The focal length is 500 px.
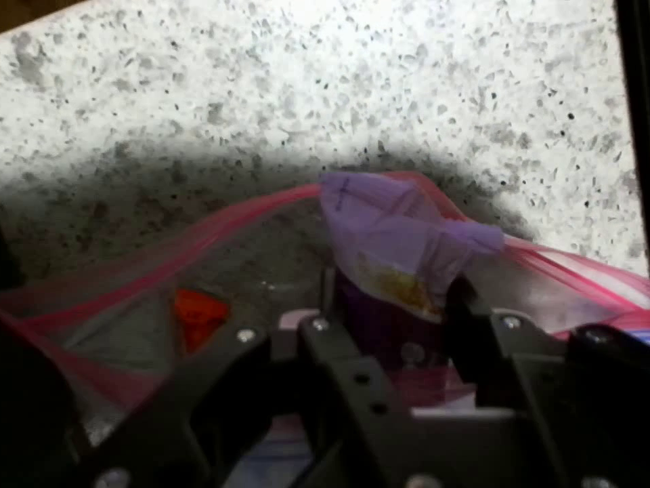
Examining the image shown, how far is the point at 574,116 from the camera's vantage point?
0.21 metres

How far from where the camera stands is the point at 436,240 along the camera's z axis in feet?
0.49

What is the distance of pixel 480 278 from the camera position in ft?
0.64

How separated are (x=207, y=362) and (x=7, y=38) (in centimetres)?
18.1

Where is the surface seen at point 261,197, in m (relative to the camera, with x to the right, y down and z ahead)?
(-0.028, -0.020, 0.218)

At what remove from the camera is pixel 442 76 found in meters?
0.20

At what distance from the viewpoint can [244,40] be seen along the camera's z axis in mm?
201

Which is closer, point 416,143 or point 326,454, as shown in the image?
point 326,454

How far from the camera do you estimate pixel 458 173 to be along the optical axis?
215 millimetres

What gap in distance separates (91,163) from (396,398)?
0.597 ft

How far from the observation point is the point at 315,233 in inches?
8.79

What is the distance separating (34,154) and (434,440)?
212 millimetres

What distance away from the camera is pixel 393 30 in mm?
199

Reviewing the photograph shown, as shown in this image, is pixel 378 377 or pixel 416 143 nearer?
pixel 378 377

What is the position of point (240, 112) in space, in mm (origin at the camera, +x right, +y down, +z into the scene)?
(-36, -55, 209)

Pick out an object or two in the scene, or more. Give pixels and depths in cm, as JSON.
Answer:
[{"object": "purple packet", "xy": [382, 224], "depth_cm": 15.0}, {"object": "worktop", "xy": [294, 95], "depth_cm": 20.7}]

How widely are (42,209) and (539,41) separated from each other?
22.4cm

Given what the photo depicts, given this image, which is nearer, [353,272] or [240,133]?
[353,272]
